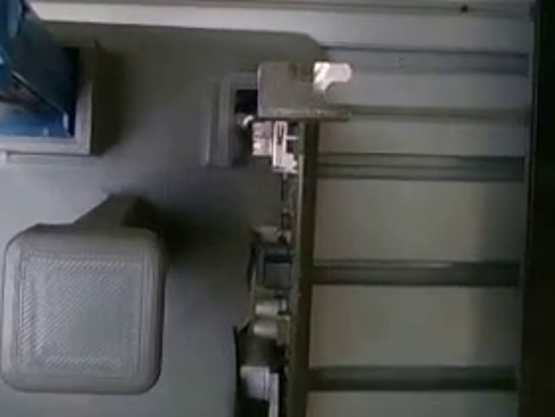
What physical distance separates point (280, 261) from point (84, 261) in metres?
0.087

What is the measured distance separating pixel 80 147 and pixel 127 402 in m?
0.099

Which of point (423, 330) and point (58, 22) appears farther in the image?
point (423, 330)

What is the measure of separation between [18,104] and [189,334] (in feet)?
0.373

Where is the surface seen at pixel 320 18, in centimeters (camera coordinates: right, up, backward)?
(1.6, 7.0, -28.9)

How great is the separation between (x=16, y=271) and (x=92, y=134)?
110mm

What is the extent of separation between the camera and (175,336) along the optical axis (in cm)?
28.1

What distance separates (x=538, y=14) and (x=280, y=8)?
0.091m

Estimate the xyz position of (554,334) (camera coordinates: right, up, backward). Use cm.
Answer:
(9.7, -4.4, -28.8)

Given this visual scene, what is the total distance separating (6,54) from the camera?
0.450 feet

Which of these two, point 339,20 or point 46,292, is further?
point 339,20

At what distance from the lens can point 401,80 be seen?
0.295 m

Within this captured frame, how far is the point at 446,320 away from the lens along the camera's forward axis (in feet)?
0.991

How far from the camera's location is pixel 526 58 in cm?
30.0

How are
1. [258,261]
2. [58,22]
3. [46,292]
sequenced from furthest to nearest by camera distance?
[58,22] → [258,261] → [46,292]

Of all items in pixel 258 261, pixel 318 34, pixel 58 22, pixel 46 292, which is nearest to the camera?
pixel 46 292

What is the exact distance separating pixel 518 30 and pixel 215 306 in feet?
0.503

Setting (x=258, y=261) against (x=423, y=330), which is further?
(x=423, y=330)

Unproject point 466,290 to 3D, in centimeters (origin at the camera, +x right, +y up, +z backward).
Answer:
(7.0, -3.0, -30.2)

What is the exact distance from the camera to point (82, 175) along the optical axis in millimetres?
273

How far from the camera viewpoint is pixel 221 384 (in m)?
0.285

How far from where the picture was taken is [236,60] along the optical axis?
28.0cm

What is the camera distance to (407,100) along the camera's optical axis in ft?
0.970
